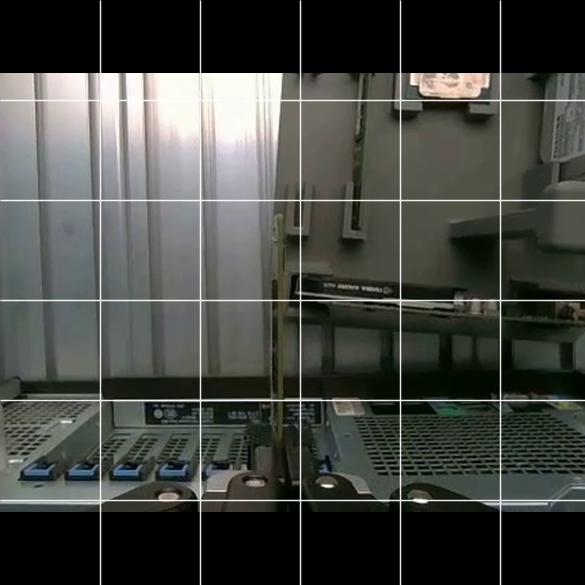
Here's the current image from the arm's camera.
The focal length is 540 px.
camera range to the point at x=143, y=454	12.3 inches
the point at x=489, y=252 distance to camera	14.3 inches
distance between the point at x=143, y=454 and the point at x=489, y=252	10.0 inches
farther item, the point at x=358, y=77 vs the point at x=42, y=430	the point at x=358, y=77
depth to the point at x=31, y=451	10.3 inches
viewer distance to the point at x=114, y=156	14.3 inches
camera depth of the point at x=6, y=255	14.4 inches
